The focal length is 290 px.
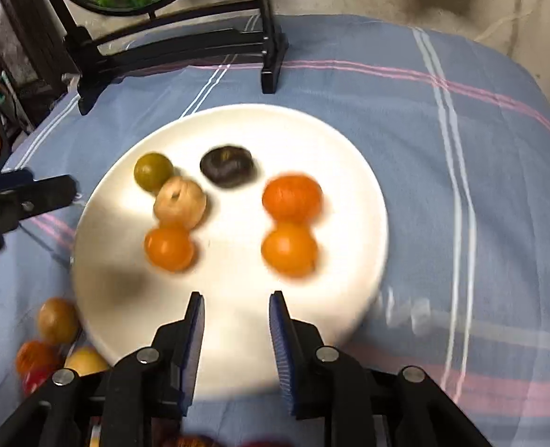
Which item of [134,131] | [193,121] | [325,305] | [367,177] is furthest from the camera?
[134,131]

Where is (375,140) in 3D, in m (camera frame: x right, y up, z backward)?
(0.098, 0.078, -0.258)

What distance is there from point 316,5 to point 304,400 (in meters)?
1.076

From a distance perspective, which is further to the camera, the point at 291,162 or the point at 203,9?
the point at 203,9

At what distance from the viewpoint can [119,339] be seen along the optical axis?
174 mm

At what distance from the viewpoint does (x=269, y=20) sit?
309mm

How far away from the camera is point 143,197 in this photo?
25.6cm

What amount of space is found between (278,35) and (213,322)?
1.232 feet

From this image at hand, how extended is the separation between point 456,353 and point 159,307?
0.722 ft

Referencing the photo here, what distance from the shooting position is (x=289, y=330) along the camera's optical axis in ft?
0.297

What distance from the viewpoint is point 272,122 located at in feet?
0.863

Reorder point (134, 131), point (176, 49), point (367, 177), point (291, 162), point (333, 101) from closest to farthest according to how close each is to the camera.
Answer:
1. point (367, 177)
2. point (291, 162)
3. point (333, 101)
4. point (134, 131)
5. point (176, 49)

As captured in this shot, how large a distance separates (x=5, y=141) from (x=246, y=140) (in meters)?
1.984

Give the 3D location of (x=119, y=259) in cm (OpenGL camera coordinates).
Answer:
(-13.5, -3.1, -22.5)

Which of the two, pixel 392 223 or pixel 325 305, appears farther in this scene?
pixel 392 223

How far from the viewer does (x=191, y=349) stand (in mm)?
82

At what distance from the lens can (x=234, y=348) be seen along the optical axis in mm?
180

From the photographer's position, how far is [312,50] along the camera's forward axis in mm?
371

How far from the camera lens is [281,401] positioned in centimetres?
16.1

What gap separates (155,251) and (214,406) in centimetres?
11.8

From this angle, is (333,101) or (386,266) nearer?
(386,266)

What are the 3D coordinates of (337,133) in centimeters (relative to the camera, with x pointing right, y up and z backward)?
(5.3, 7.5, -23.2)

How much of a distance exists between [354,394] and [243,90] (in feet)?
1.200
